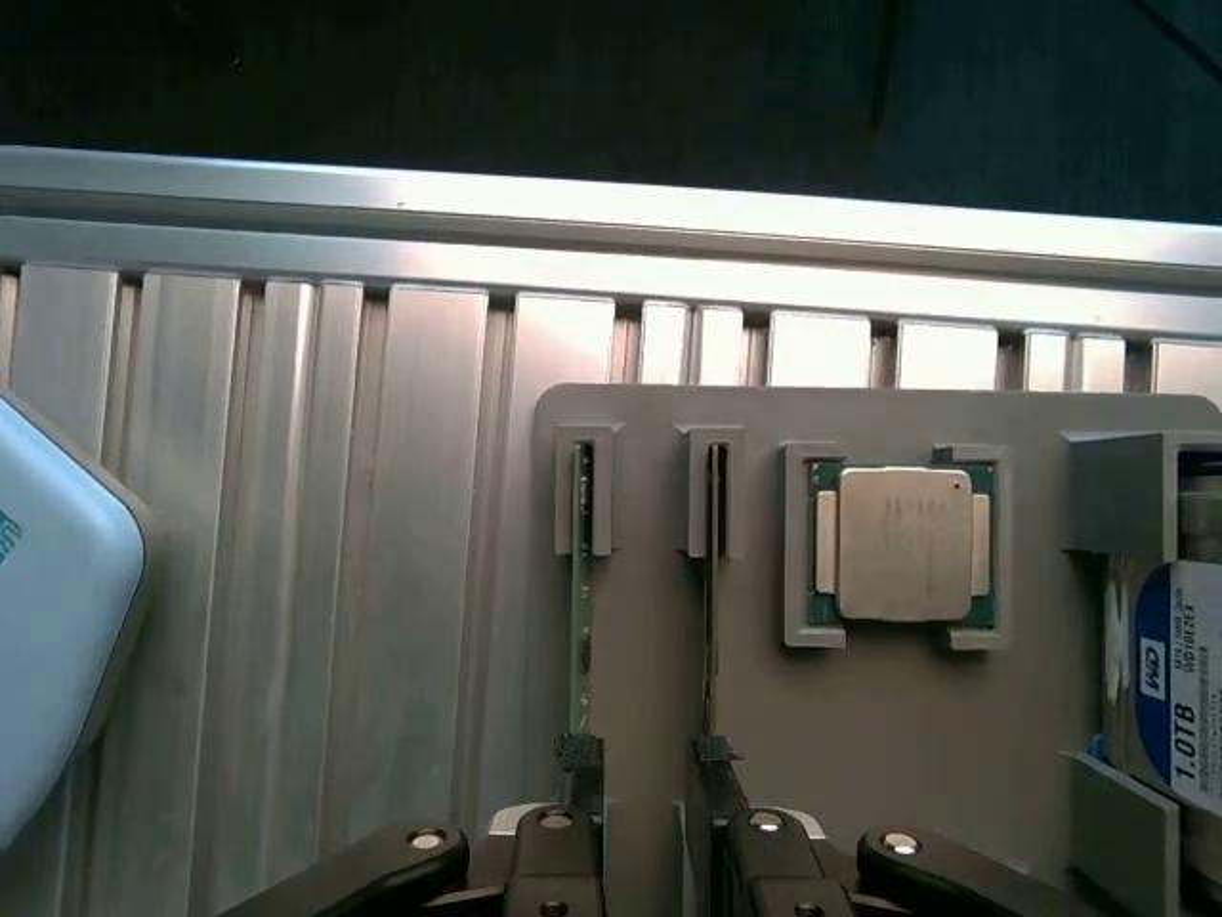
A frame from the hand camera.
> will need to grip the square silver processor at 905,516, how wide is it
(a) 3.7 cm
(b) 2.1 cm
a
